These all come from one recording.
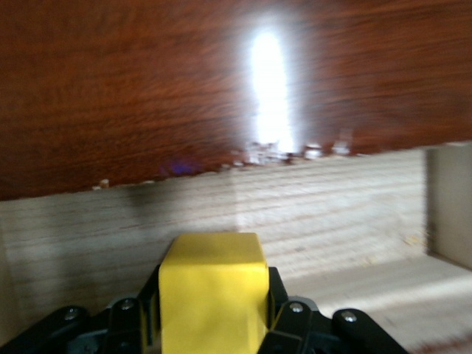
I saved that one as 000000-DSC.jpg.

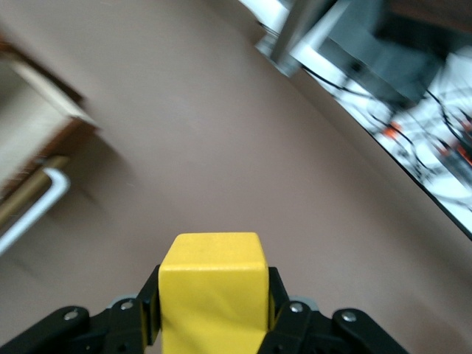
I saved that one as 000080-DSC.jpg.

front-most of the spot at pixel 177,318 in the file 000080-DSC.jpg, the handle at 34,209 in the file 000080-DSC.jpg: spot at pixel 177,318 in the file 000080-DSC.jpg
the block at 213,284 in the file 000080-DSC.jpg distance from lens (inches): 5.0
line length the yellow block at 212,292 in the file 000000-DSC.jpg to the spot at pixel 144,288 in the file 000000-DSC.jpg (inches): 1.2
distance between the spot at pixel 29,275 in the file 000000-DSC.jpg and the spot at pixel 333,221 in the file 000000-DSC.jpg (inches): 8.2
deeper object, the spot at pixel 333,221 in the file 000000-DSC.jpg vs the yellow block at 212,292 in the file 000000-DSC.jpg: spot at pixel 333,221 in the file 000000-DSC.jpg
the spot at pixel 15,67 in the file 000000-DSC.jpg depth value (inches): 3.7
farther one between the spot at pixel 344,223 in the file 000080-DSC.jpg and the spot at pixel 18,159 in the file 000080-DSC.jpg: spot at pixel 344,223 in the file 000080-DSC.jpg
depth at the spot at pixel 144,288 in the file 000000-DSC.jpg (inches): 5.2
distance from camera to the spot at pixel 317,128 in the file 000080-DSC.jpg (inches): 23.1
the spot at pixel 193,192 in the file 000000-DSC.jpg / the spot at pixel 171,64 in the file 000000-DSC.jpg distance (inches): 4.1
